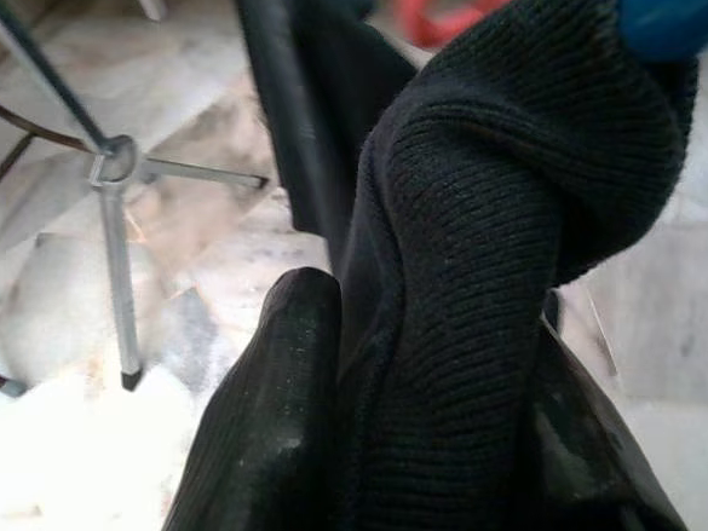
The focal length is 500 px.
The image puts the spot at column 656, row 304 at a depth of 78 cm.
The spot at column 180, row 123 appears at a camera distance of 108 cm.
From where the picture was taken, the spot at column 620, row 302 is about 78 cm away.
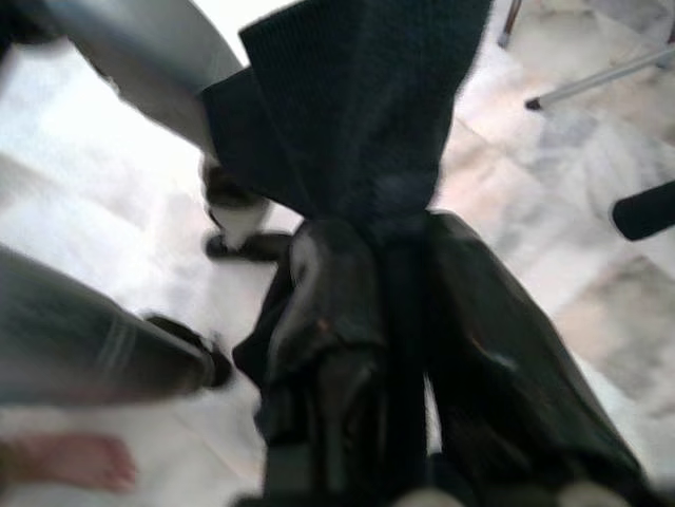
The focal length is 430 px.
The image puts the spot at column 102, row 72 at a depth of 27 cm.
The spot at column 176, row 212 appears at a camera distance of 89 cm.
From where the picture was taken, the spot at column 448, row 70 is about 7 cm away.
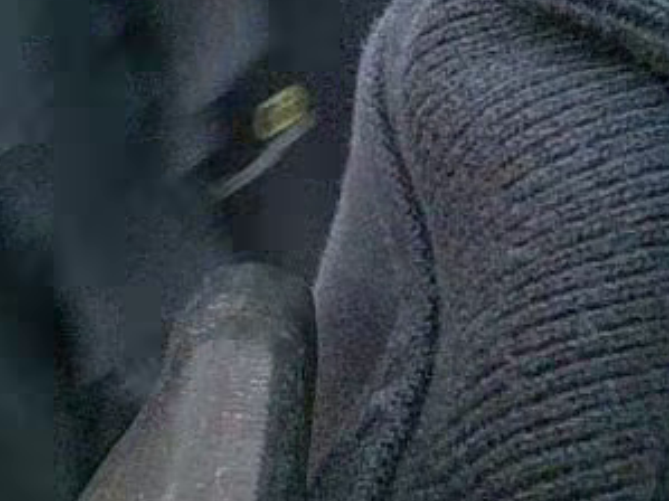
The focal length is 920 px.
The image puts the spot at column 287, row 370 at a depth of 7 cm.
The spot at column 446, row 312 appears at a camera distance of 6 cm.
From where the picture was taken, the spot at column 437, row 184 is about 7 cm away.
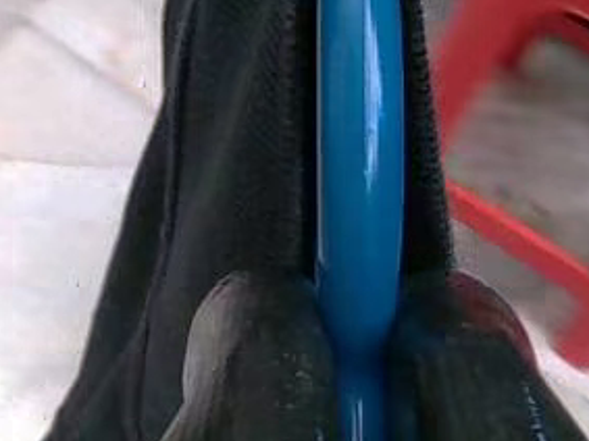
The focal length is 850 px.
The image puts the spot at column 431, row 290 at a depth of 9 cm.
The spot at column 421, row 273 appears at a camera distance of 10 cm.
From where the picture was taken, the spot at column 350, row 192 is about 9 cm away.
